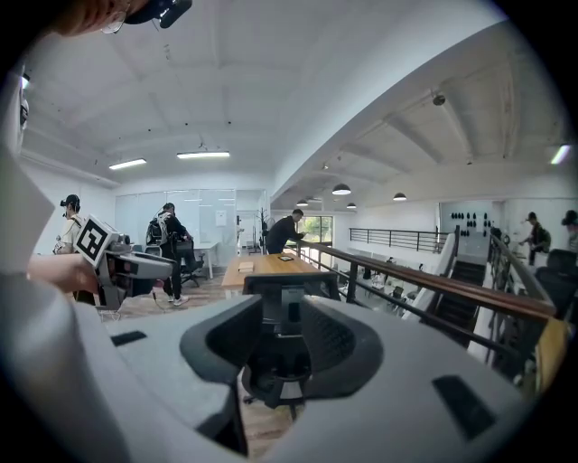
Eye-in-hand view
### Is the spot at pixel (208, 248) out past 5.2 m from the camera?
No.

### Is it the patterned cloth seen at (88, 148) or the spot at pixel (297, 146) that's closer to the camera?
Not found.

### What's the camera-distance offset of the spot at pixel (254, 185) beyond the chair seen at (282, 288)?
3.58 m.

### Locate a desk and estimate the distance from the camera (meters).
(269, 265), 1.66 m

